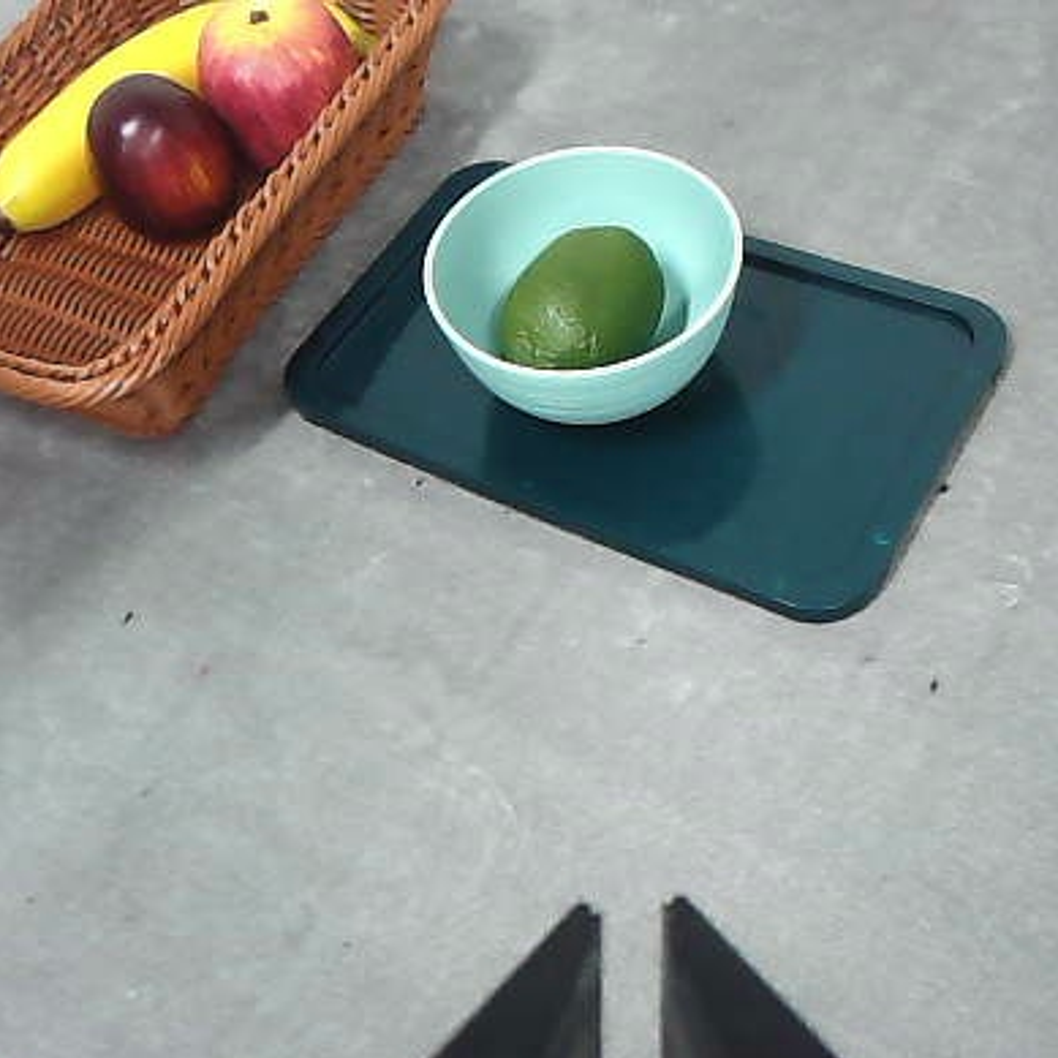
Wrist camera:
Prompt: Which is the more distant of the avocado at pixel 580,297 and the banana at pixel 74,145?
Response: banana

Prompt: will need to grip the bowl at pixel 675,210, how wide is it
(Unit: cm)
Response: 11.7

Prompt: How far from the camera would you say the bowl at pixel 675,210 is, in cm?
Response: 48.4

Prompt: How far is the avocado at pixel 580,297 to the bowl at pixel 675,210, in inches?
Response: 2.4

